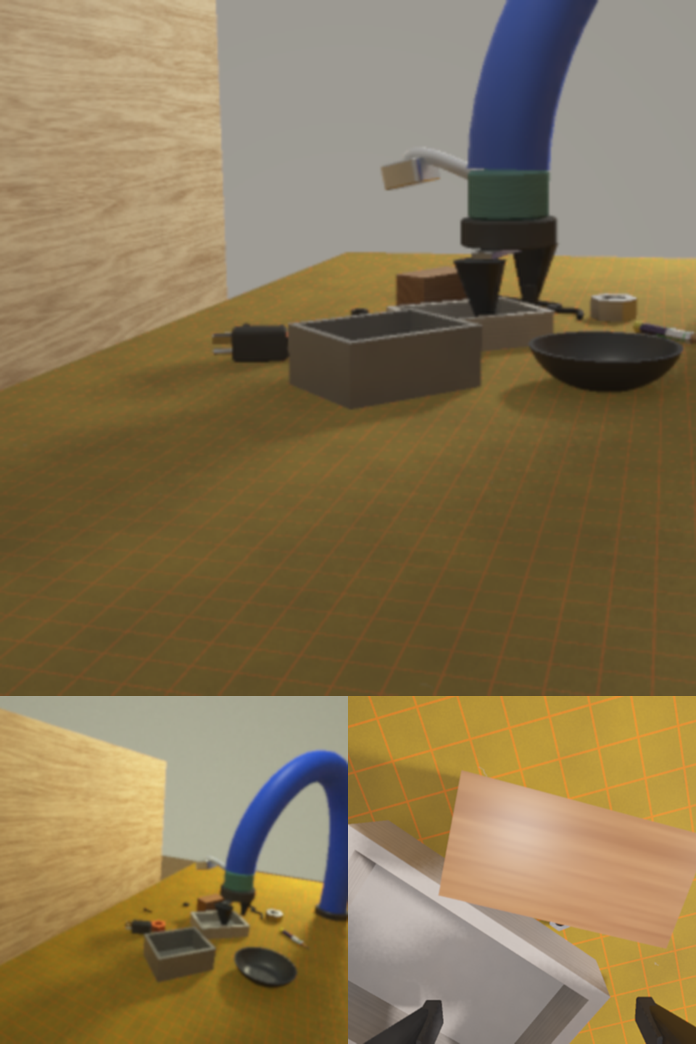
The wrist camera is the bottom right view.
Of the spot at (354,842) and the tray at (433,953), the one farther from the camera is the tray at (433,953).
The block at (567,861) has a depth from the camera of 3.1 inches.
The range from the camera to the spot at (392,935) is 5.5 inches.
